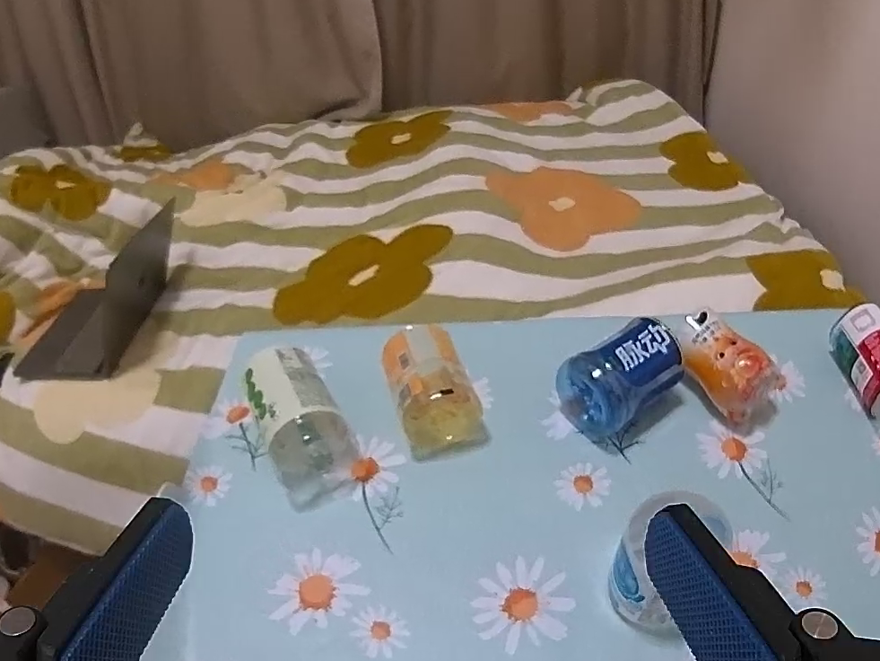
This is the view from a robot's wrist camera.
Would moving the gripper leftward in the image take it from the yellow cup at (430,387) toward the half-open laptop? Yes.
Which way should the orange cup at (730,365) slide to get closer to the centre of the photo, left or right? Left.
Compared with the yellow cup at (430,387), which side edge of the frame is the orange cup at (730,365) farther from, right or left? Left.
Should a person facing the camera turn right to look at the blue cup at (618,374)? No.
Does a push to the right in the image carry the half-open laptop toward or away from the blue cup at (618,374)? Toward.
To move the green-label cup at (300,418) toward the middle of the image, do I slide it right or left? Right.
